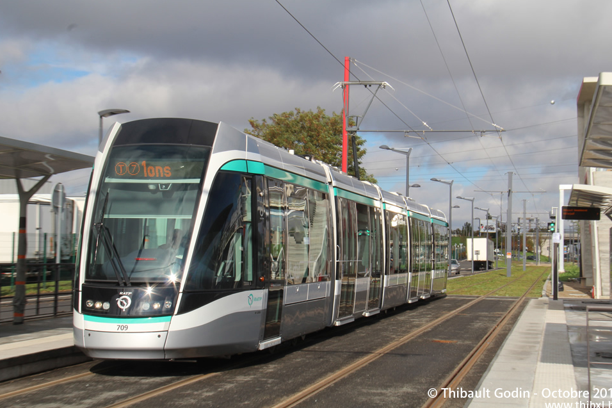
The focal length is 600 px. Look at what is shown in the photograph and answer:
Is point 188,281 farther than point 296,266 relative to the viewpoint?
No

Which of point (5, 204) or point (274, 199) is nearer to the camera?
point (274, 199)

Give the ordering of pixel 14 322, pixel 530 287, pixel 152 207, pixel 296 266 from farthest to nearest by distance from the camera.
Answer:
pixel 530 287, pixel 14 322, pixel 296 266, pixel 152 207

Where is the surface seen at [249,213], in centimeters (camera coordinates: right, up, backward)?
(-82, -14, -876)

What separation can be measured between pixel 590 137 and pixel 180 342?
6.94 m

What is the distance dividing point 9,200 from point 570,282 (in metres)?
37.6

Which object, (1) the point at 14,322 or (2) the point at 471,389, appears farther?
(1) the point at 14,322

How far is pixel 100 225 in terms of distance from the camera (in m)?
8.15

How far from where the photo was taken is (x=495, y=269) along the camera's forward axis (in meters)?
69.8

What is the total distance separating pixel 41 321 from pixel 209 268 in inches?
269

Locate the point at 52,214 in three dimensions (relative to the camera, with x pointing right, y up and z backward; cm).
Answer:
(-1074, -46, -2568)

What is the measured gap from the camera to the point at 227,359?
9.25 m

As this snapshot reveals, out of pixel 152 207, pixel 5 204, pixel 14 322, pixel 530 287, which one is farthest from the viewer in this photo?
pixel 530 287

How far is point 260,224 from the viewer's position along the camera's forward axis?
8.93 m

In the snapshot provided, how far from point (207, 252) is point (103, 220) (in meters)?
1.50

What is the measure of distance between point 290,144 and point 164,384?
26.1m

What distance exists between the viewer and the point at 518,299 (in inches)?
953

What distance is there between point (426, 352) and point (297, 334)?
230cm

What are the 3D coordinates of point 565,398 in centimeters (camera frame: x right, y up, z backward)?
(293, -219, -680)

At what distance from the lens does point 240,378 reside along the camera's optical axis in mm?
8044

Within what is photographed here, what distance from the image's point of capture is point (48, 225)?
91.1 feet

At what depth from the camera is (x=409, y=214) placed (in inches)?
737

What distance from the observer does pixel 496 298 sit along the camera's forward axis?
82.1 feet
